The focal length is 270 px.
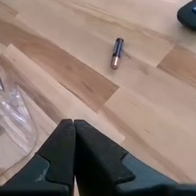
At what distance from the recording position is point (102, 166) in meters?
0.069

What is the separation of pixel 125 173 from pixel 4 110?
1.174ft

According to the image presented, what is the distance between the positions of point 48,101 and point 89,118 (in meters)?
0.070

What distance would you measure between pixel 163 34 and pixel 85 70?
0.359ft

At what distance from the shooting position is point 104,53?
1.229 ft

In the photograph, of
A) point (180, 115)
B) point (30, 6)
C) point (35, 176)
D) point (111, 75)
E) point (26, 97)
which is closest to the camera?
point (35, 176)

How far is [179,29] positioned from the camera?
13.78 inches

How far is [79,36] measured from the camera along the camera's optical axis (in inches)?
16.02

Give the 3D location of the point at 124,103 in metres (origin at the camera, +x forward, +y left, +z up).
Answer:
(0.330, -0.030, -0.006)

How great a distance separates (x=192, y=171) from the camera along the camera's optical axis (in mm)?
274

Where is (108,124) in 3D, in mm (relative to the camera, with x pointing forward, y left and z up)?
(324, -11, -31)

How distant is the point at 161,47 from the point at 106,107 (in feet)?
0.336

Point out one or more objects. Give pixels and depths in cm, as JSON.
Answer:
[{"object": "battery", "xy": [117, 52], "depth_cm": 35.8}]

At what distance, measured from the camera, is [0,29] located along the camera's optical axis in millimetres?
490

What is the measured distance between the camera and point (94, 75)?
0.363 m

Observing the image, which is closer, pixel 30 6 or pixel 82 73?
pixel 82 73

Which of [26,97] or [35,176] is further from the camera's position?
[26,97]

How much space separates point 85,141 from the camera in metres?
0.085
